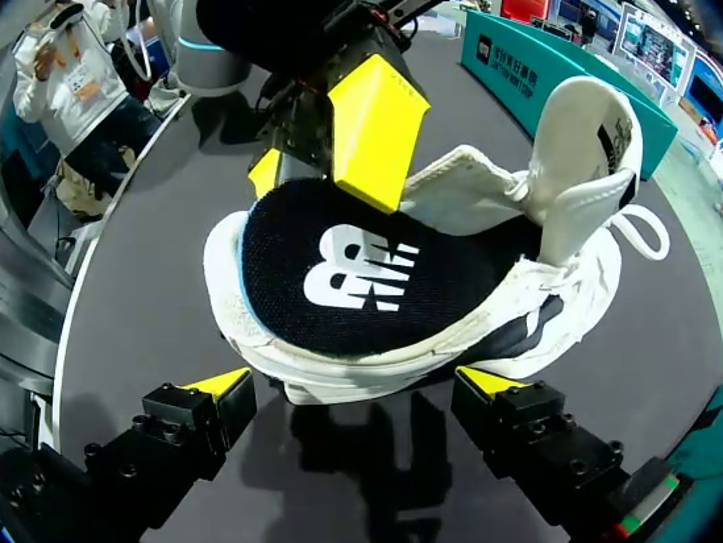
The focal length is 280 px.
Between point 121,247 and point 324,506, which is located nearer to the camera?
point 324,506

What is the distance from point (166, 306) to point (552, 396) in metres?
0.27

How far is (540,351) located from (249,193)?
292mm

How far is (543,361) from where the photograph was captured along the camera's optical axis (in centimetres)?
15.4

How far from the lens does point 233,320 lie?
0.302 ft

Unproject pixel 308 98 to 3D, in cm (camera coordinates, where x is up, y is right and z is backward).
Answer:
(8.6, -2.6, -11.8)

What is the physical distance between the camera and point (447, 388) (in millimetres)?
170

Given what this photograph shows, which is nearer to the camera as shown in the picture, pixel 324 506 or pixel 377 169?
pixel 377 169

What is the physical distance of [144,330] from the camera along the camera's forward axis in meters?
0.20

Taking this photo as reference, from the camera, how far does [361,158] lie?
66 millimetres

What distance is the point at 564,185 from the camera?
3.61 inches

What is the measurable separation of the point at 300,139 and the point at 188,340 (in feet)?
0.58

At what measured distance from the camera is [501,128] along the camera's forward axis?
1.055 feet

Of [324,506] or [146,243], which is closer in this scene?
[324,506]

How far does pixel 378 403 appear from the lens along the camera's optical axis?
16.7 centimetres

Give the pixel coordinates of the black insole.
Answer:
(348,266)

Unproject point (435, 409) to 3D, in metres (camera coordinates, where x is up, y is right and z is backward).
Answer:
(-0.090, 0.049, -0.163)
